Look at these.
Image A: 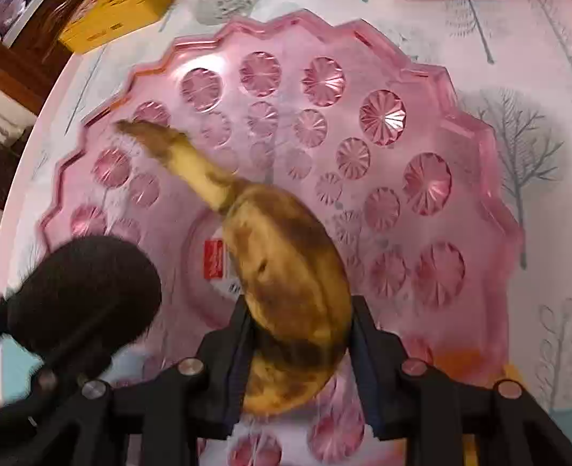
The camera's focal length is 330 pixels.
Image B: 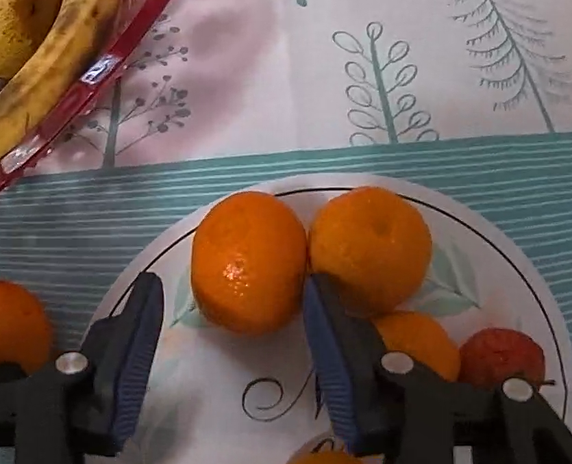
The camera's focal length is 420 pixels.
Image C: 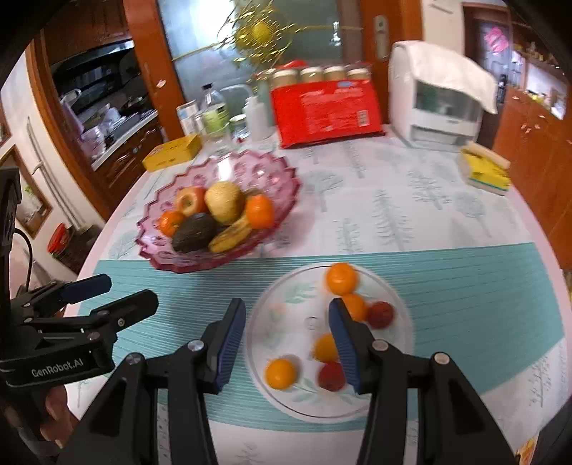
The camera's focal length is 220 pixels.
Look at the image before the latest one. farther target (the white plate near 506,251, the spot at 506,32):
the spot at 506,32
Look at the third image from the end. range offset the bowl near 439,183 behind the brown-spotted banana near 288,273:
4 cm
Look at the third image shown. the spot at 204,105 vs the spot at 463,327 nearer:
the spot at 463,327
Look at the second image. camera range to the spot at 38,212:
18 cm
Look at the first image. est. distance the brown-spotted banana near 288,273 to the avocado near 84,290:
9 cm
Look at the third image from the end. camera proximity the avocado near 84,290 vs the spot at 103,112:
the avocado near 84,290
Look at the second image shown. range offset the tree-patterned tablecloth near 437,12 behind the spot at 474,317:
4 cm
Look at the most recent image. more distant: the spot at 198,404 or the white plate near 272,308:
the white plate near 272,308
